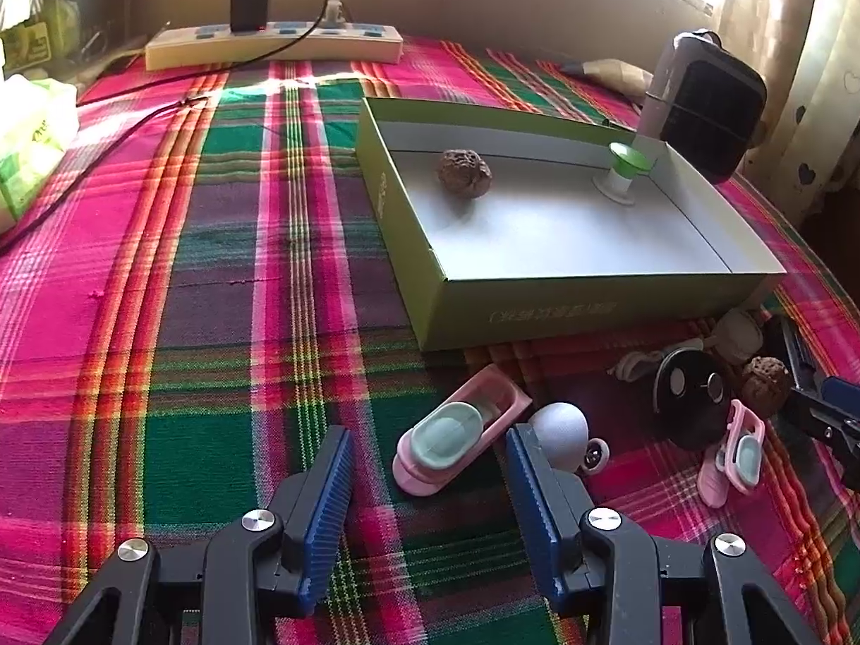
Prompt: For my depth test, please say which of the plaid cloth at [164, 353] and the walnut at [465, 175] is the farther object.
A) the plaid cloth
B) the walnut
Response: B

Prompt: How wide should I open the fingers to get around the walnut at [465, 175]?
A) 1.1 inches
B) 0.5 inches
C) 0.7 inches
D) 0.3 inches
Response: A

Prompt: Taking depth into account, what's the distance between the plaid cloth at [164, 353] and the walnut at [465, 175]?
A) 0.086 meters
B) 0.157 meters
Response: B

